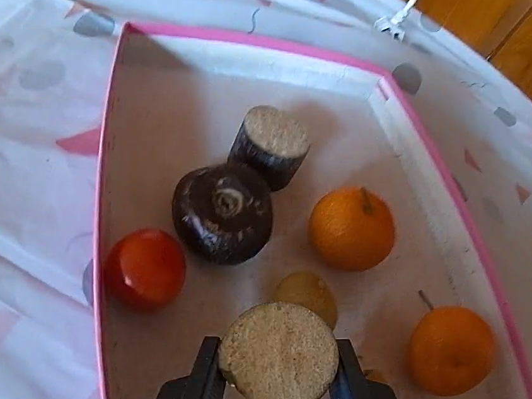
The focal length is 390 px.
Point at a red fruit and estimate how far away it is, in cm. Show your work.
Position in the image: (144, 270)
Edges: (126, 306), (165, 232)
Size in pixels = sqrt((165 - 126)**2 + (306 - 232)**2) = 84 px
True size ~ 2.9 cm
Depth = focal length * true size / size in pixels = 390 * 2.9 / 84 = 13.5 cm
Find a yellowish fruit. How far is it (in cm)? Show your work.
Position in the image: (307, 294)
Edges: (280, 280), (336, 307)
Size in pixels = sqrt((336 - 280)**2 + (307 - 280)**2) = 62 px
True size ~ 2.4 cm
Depth = focal length * true size / size in pixels = 390 * 2.4 / 62 = 15.1 cm
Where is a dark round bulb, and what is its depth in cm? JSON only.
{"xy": [223, 213], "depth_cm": 14.7}
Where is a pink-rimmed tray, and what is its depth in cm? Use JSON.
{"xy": [253, 44], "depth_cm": 22.0}
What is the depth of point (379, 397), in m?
0.086
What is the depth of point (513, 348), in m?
0.167
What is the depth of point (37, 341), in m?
0.119
